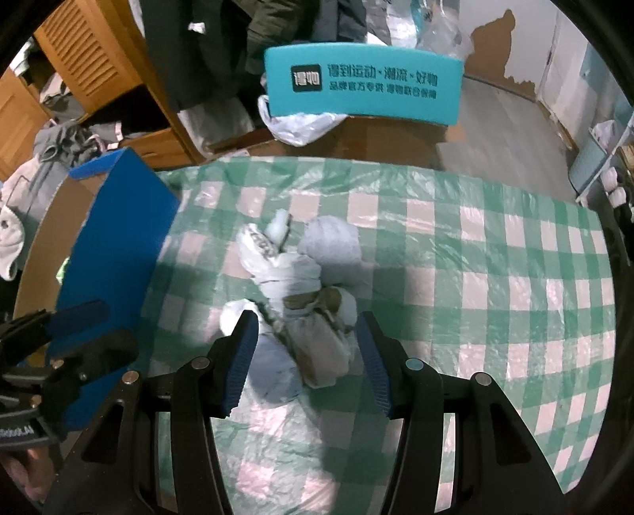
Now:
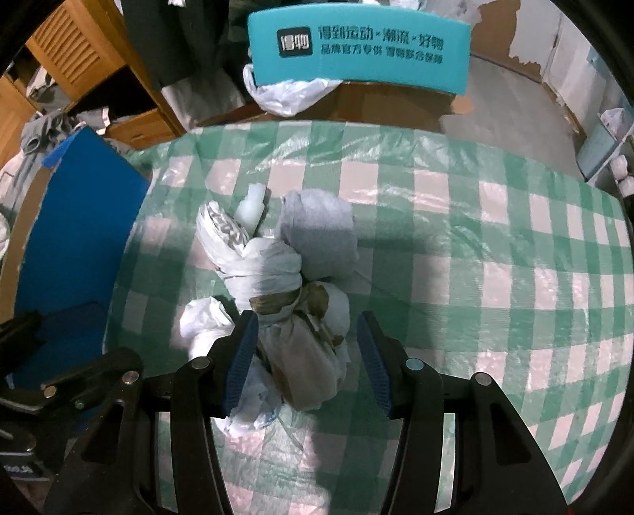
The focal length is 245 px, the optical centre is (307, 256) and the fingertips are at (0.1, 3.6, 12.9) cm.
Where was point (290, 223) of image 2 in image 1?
[313, 242]
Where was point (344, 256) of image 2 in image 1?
[353, 267]
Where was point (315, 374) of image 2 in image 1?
[332, 355]
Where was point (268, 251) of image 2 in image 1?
[297, 262]
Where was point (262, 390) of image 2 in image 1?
[293, 366]
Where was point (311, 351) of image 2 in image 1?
[328, 337]
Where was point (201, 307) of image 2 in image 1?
[238, 306]
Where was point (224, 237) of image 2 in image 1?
[261, 251]
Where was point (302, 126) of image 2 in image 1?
[317, 162]
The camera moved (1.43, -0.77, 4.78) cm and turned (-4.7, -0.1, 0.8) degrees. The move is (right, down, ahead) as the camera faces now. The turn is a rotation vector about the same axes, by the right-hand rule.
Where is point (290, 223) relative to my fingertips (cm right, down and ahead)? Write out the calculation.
Match in image 1: (313, 242)
Lens distortion: small
Without the rotation = (313, 242) rotated by (4.7, 0.1, -0.8) degrees = (313, 222)
Disparity in x = 313 − 290 = 23 px
Pixels from centre = 313 − 307 = 6 px
Depth = (focal length × move right − pixels from centre × move ahead) ÷ disparity = (245 × 1.43 − 6 × 4.78) ÷ 23 = (350.35 − 28.68) ÷ 23 = 321.67 ÷ 23 = 14.0 cm
Right of the camera = (x − centre x) × depth ÷ focal length = (290 − 307) × 14.0 ÷ 245 = -1.0 cm
Down from the camera = (y − centre y) × depth ÷ focal length = (223 − 256) × 14.0 ÷ 245 = -1.9 cm
Offset = (right, down, depth) − fingertips = (-1.0, -1.9, 14.0) − (0.1, 3.6, 12.9) = (-1.1, -5.5, 1.1) cm
If I closed now, would that point be between the fingertips? no
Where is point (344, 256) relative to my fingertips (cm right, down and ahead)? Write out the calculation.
Match in image 1: (353, 267)
Lens distortion: too large to triangulate
Estimated depth ≈ 14.0 cm
Right of the camera = (x − centre x) × depth ÷ focal length = (344 − 307) × 14.0 ÷ 245 = 2.1 cm
Down from the camera = (y − centre y) × depth ÷ focal length = (256 − 256) × 14.0 ÷ 245 = 0.0 cm
Offset = (right, down, depth) − fingertips = (2.1, 0.0, 14.0) − (0.1, 3.6, 12.9) = (2.0, -3.6, 1.1) cm
If I closed now, would that point be between the fingertips? no
